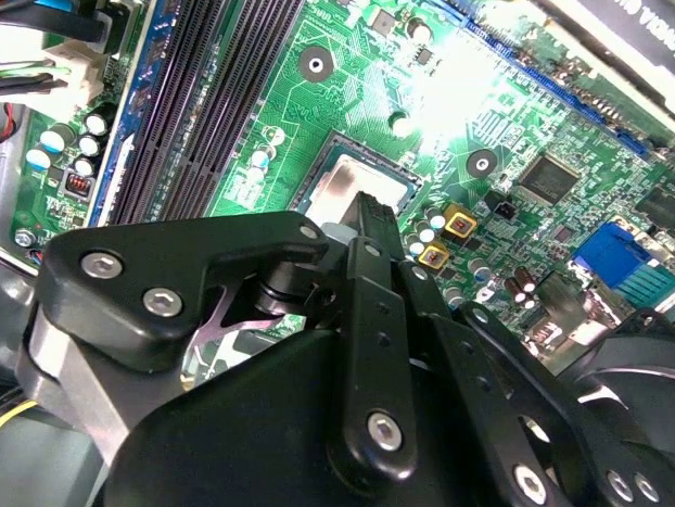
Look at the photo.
Let me know the depth of the dark square socket seen at (313, 172). (in inches) Tell me briefly.
6.6 inches or so.
What distance is point (259, 58) from the camera at in inches? Answer in a sentence.
That's 5.5 inches.
How far is point (475, 253) beyond point (113, 78) as seen from the camera in inches? Tell me briefly.
About 2.1 inches.
If I drew a straight line from the dark square socket seen at (313, 172) to point (603, 18), how long would it be in inches? Tell me briefly.
About 4.2 inches, straight-line.
Distance from point (475, 253) to point (480, 471) in inches? Tell me briefly.
About 5.5 inches.
What is the distance between point (259, 58) and point (283, 129), measured point to point in inches? Tell me briefly.
roughly 1.1 inches
Farther one, point (480, 471) or point (283, 129)? Tell me briefly.
Farther: point (283, 129)
Can you tell how far point (603, 18) is from the camera in inches? Tell me briefly.
Somewhere near 3.1 inches.
